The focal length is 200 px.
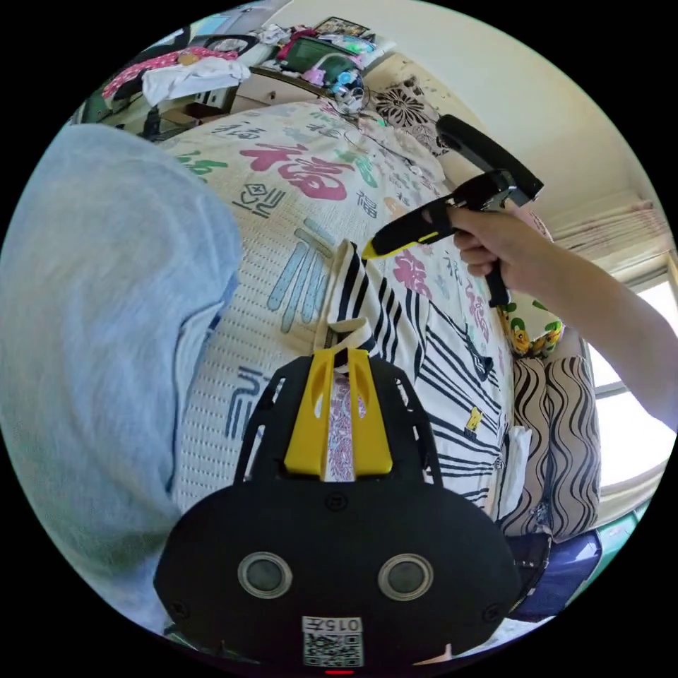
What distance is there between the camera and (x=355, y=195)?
354mm

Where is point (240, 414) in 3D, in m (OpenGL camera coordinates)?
(-0.097, -0.064, -0.167)

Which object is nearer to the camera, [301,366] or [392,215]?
[301,366]

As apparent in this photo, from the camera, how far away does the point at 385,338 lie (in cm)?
28.3

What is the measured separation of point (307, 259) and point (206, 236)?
0.595 ft

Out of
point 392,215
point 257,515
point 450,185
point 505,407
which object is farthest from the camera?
point 450,185

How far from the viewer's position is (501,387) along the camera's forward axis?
682mm

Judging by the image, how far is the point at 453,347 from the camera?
425mm

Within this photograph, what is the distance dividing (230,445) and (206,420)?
33mm

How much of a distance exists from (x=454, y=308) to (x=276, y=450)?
550mm

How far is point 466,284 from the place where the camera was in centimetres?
61.5

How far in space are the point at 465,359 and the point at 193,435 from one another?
556 mm

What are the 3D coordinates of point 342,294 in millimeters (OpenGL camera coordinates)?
(-1, 72, -264)

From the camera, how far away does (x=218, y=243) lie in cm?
9.0

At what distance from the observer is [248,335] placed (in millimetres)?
187

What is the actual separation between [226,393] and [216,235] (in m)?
0.136

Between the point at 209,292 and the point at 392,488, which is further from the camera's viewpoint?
the point at 209,292

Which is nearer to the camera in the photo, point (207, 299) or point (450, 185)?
point (207, 299)

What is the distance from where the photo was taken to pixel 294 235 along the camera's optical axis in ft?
0.787

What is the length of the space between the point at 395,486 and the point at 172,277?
0.350ft

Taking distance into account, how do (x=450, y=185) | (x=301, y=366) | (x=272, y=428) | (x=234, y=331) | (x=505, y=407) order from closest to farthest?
(x=272, y=428) < (x=301, y=366) < (x=234, y=331) < (x=505, y=407) < (x=450, y=185)

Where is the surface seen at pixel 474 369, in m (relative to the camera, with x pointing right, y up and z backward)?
(0.363, -0.062, -0.477)

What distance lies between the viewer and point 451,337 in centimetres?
43.1
